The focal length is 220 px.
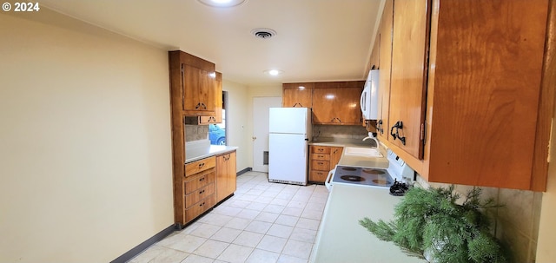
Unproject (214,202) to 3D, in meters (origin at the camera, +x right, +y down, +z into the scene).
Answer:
(-0.96, 1.07, 3.38)

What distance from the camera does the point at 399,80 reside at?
3.00 feet

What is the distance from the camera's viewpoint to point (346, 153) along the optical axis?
3582mm

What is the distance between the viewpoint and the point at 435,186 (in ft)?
4.03

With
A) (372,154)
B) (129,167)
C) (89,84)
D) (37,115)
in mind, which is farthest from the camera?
(372,154)

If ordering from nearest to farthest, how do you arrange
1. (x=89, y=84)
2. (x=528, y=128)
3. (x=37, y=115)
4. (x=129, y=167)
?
(x=528, y=128) → (x=37, y=115) → (x=89, y=84) → (x=129, y=167)

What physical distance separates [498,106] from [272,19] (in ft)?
5.12

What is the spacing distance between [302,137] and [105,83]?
3.27m

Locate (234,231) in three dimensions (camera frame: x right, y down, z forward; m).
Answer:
(-0.54, 1.24, 2.78)

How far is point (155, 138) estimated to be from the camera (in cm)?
248

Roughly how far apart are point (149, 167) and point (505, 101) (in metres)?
2.74

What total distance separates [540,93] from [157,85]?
2.79 metres

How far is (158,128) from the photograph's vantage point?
2.51m

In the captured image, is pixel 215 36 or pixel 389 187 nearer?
pixel 389 187

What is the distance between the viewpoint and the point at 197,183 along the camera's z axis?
118 inches

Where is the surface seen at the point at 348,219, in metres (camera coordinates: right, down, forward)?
(0.40, 0.50, 1.27)

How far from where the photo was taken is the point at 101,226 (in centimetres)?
197

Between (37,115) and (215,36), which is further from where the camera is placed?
(215,36)

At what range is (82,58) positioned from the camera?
1816 mm

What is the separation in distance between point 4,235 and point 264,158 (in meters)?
4.30

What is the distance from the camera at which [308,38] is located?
7.03 feet

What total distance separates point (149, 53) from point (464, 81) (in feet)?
8.81

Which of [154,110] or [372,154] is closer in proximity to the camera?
[154,110]
